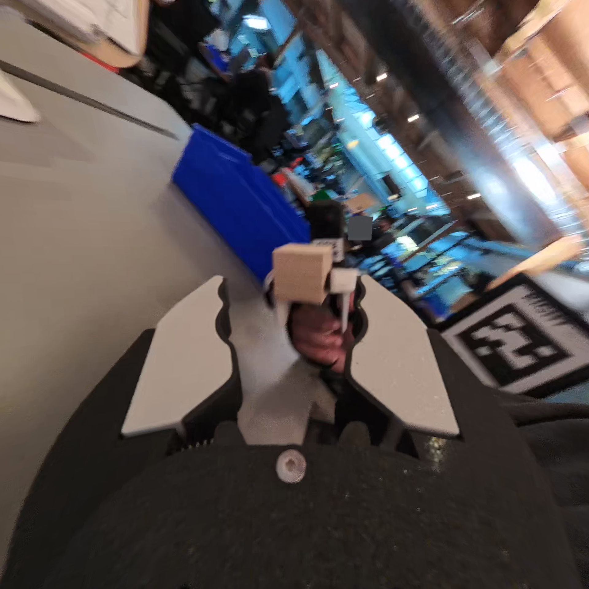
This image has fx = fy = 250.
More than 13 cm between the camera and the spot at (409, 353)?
No

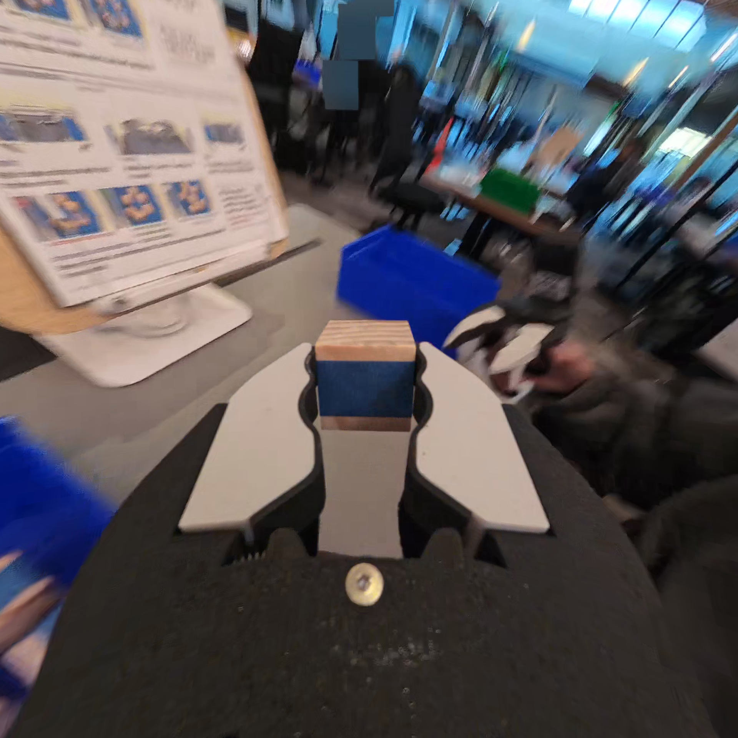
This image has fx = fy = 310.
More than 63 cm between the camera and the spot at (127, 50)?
No

